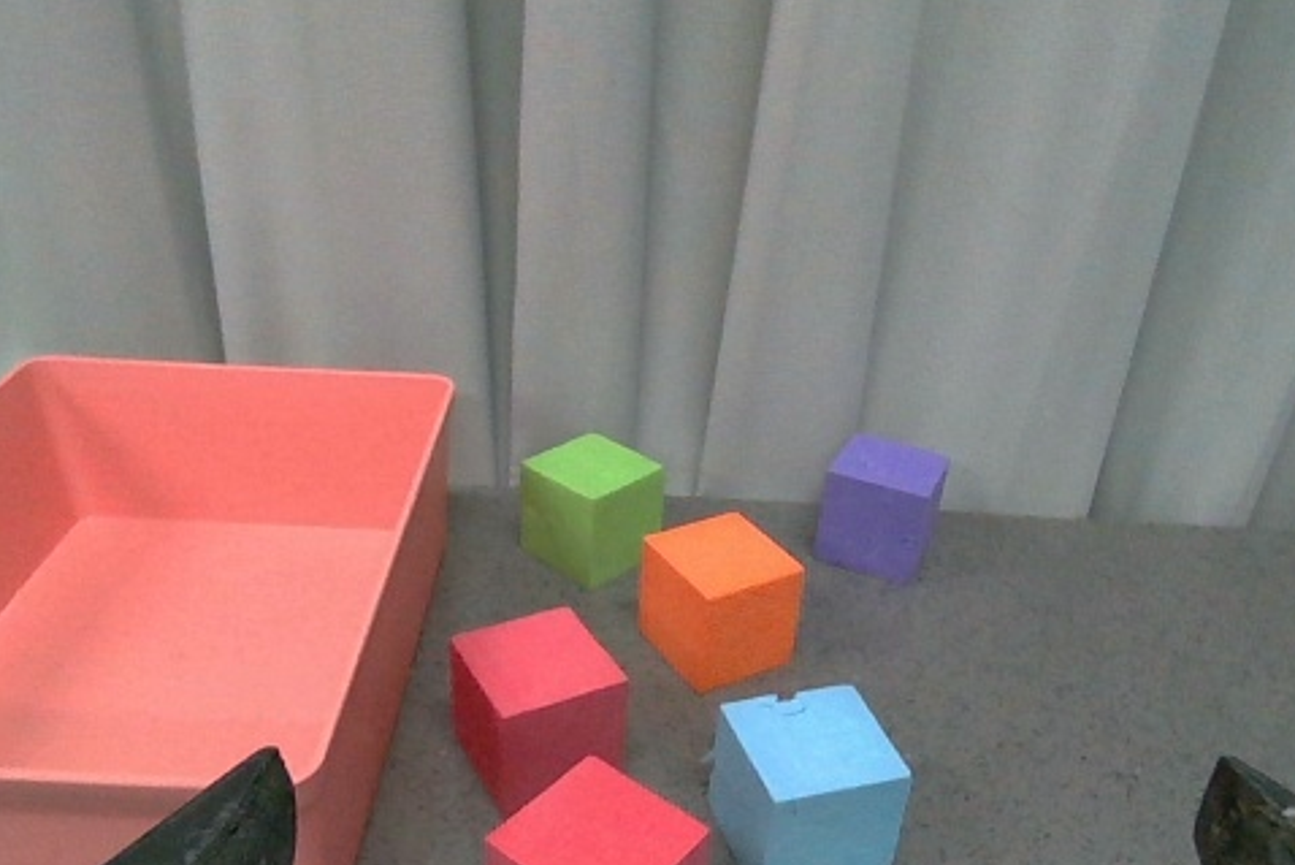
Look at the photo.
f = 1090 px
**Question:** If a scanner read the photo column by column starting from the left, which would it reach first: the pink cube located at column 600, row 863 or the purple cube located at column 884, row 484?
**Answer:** The pink cube.

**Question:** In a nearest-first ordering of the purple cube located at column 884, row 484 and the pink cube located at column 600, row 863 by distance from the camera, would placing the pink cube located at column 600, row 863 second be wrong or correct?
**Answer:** Wrong.

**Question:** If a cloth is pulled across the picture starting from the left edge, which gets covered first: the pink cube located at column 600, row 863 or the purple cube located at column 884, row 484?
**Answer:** The pink cube.

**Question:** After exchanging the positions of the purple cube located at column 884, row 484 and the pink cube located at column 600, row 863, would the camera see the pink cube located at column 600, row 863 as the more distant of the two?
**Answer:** Yes.

